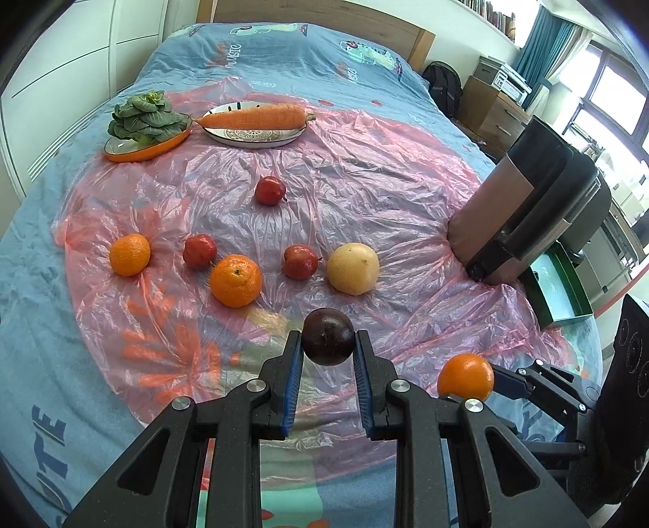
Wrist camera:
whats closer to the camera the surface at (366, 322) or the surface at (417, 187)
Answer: The surface at (366, 322)
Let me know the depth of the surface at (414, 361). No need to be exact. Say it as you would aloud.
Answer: Twenty-one centimetres
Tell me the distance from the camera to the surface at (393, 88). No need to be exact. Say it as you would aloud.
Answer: Ninety-four centimetres
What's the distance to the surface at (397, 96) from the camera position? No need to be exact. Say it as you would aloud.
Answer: Ninety centimetres
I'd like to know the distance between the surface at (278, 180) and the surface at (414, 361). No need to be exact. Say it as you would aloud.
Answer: Twenty-four centimetres
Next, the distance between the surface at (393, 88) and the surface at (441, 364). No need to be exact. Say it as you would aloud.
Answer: One hundred twenty-five centimetres
